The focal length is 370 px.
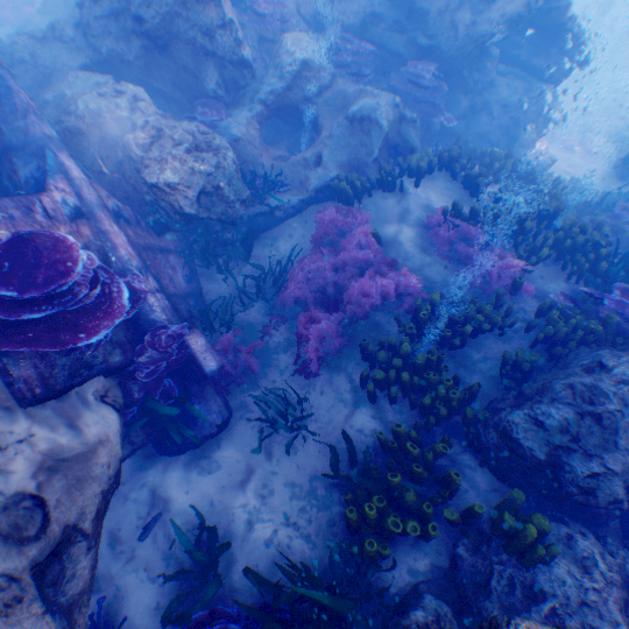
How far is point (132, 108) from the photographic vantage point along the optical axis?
7.19 metres

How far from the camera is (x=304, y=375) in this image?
22.5 feet

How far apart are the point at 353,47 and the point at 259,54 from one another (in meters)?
2.73

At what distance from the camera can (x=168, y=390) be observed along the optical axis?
5819 mm

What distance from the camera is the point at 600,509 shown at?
4.69 m

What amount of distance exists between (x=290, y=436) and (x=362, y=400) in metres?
1.37

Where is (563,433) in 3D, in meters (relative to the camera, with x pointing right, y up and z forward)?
(2.94, -1.42, 4.40)

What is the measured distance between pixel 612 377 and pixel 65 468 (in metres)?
6.53

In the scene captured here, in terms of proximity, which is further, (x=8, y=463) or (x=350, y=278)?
(x=350, y=278)

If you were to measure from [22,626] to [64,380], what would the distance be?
8.81 feet

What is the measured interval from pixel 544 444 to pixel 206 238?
6786 millimetres

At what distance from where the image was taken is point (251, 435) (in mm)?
6312

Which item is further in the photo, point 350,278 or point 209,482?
point 350,278

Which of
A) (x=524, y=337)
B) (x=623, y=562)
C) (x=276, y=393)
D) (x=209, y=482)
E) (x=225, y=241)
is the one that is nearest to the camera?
(x=623, y=562)

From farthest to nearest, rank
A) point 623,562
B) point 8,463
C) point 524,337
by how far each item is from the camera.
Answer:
point 524,337
point 623,562
point 8,463

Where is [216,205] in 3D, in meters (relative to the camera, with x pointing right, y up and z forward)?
(-1.81, 1.98, 6.88)

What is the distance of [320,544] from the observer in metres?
4.79

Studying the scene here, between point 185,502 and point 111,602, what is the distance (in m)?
1.45

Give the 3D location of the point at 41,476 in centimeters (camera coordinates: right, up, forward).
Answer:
(-279, -166, 368)

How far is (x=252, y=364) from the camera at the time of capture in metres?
7.21

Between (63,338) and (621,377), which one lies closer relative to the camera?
(63,338)

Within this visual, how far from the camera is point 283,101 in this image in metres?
10.2

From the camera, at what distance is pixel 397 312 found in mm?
7451
